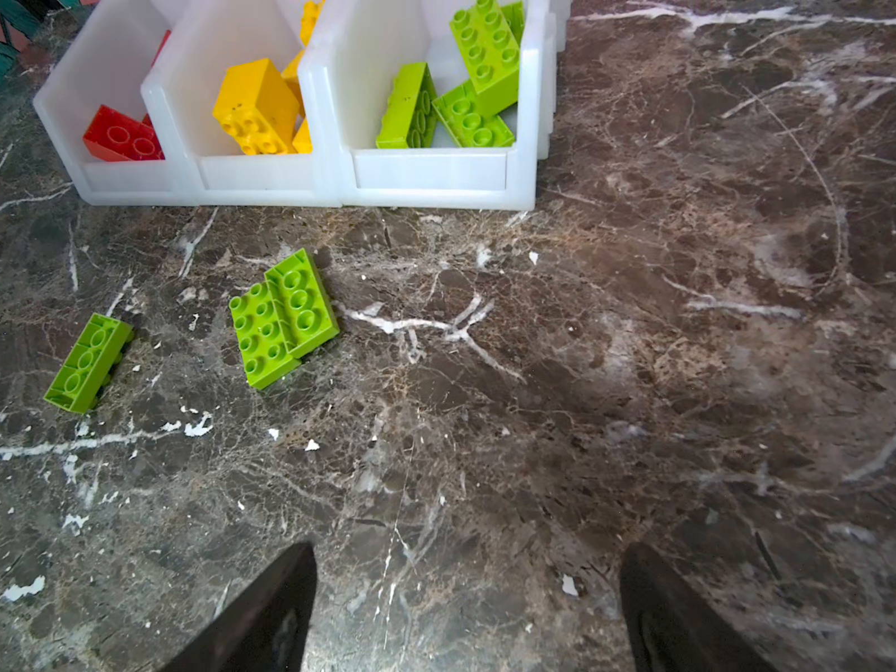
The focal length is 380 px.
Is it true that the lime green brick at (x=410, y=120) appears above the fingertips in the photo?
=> Yes.
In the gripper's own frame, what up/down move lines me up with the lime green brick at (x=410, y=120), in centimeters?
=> Up 10.0 cm.
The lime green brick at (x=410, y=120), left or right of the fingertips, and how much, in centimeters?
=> Left 3.0 cm.
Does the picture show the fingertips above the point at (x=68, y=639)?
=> Yes.
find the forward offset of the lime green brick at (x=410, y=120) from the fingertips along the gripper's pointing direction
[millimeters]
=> 208 mm.
